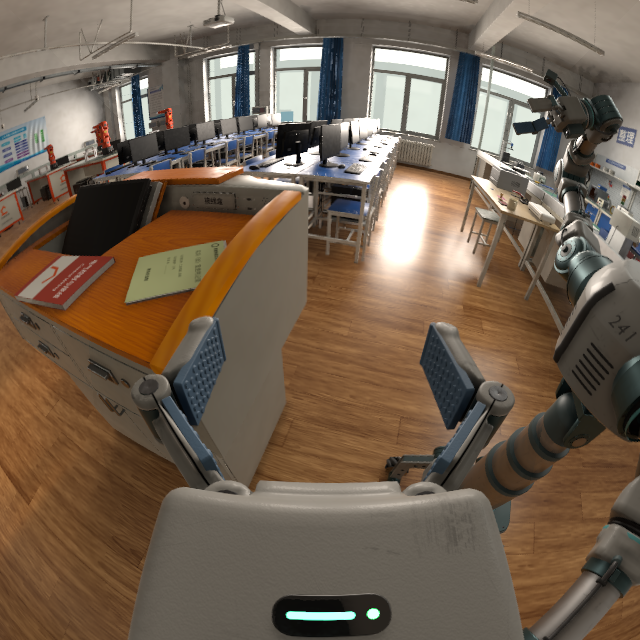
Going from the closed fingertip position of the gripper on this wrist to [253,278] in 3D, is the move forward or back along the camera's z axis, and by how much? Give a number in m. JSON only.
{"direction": "forward", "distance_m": 0.400}

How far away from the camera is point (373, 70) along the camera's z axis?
5.215m

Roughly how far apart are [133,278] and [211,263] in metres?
0.171

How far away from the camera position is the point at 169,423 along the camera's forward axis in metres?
0.078

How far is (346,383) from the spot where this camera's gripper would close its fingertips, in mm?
1489

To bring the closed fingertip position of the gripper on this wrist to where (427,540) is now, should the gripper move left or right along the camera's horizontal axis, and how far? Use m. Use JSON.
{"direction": "right", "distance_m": 0.018}

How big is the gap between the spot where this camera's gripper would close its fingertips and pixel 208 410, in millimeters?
405

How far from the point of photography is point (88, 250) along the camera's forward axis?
2.506ft

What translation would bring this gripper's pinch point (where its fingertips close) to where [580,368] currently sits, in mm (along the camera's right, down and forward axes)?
(382, 62, 174)

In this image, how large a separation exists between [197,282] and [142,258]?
20.5 cm

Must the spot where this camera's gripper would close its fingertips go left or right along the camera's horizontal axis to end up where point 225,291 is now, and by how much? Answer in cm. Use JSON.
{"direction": "left", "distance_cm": 15.0}

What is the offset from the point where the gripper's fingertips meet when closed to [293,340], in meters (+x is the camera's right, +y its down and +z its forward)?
(-0.166, 0.117, 1.677)

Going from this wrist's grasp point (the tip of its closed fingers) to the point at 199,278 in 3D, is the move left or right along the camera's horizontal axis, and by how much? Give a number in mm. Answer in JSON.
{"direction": "left", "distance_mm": 227}

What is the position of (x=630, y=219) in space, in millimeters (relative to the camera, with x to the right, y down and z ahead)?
(2237, -724, 1174)

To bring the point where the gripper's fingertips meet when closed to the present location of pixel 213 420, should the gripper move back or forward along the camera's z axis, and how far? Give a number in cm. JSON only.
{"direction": "forward", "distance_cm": 34.9}

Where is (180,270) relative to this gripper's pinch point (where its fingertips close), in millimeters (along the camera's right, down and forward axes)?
(-279, -108, 399)

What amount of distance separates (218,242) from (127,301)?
25.2 cm

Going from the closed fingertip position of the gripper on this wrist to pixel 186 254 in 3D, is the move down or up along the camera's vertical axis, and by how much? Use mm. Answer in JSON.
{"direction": "up", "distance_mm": 152}

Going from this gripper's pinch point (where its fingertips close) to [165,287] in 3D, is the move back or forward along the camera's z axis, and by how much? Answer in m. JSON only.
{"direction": "forward", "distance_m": 0.355}

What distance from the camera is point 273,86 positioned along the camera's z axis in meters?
6.030
